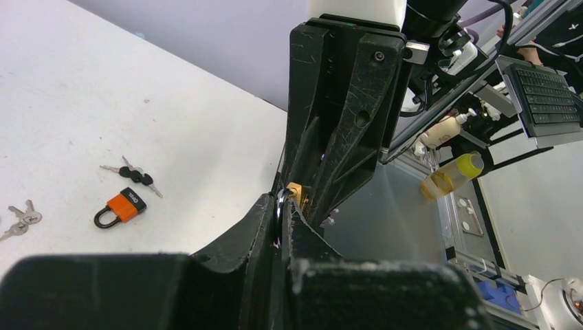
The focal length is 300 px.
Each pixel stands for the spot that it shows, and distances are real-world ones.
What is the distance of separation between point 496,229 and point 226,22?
2.567 meters

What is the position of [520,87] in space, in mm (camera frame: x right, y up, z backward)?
(428, 150, -545)

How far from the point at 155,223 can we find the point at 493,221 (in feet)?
8.813

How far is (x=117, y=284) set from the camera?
0.105ft

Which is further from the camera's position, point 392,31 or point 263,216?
point 392,31

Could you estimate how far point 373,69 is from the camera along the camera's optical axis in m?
0.158

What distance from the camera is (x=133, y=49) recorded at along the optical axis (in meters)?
0.691

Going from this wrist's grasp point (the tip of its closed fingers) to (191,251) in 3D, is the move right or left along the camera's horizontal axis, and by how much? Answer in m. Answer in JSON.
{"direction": "left", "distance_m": 0.162}

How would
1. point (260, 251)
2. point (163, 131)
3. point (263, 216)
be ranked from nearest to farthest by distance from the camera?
point (260, 251), point (263, 216), point (163, 131)

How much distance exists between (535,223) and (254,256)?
2.697m

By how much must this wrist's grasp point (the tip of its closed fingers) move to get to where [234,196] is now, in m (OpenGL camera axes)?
(-0.106, -0.038, -0.448)

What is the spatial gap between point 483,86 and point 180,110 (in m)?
0.705

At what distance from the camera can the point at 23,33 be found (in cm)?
58.9

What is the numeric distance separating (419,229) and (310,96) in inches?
28.85

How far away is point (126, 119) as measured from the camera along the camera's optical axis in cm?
58.4

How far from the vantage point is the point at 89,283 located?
3.2 centimetres

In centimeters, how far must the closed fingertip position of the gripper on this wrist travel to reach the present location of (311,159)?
5.6

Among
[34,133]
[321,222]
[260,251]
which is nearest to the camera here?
[260,251]

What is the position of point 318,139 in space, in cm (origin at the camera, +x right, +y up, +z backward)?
(1.9, 1.9, -19.8)

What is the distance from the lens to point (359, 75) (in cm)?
16.2

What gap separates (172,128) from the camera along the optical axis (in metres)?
0.619

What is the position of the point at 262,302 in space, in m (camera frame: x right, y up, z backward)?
(-0.008, -0.041, -0.092)

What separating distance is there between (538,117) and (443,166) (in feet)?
1.057

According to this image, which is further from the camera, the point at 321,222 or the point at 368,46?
the point at 321,222

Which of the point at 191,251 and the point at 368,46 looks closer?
the point at 368,46

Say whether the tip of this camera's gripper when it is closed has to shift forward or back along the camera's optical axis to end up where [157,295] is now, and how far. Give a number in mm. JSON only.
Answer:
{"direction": "back", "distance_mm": 118}

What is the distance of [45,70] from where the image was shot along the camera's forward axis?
22.23 inches
